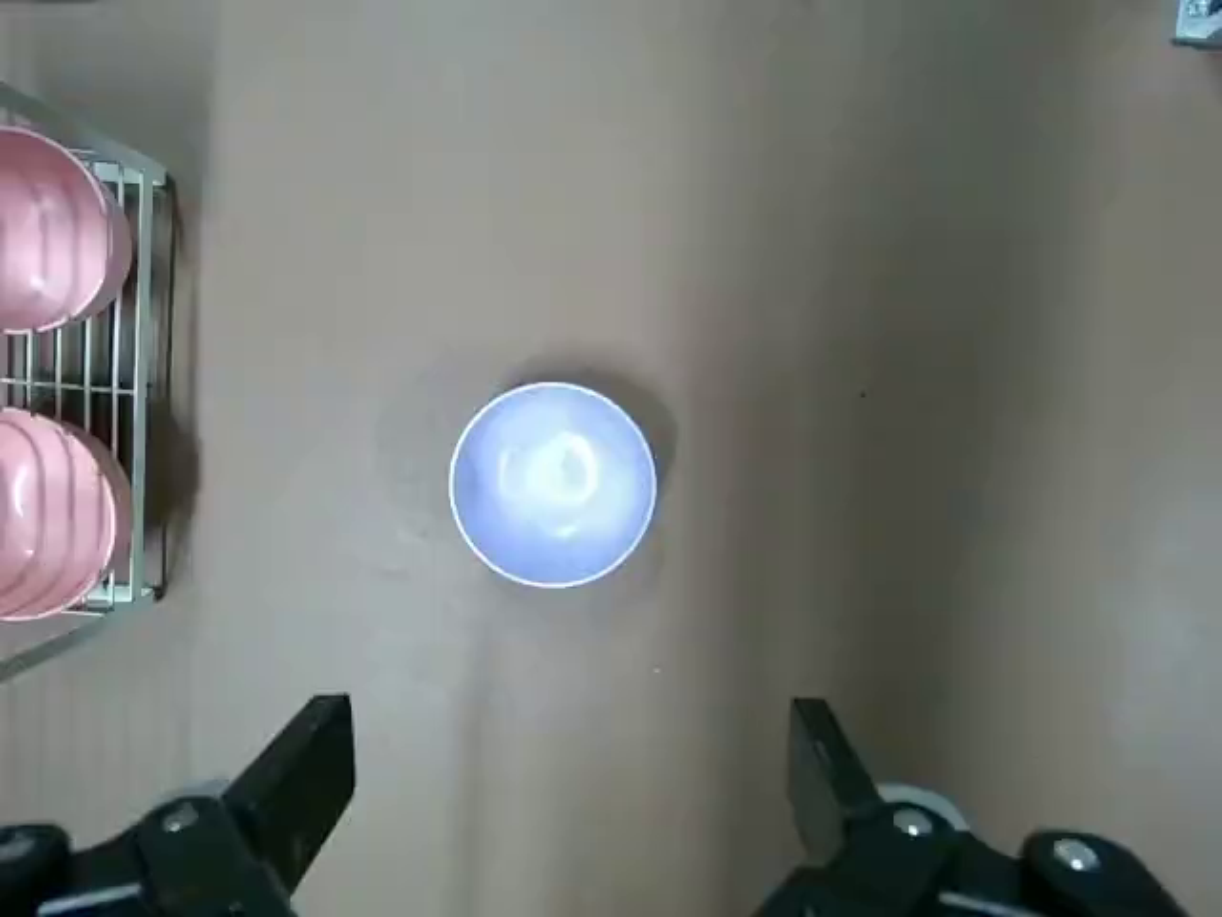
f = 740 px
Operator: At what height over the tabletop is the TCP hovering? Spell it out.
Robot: Fifteen inches.
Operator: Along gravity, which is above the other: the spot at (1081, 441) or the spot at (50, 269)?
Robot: The spot at (50, 269).
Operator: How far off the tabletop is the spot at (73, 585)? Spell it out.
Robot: Two inches.
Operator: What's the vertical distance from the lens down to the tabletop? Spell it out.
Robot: Twenty-one inches.
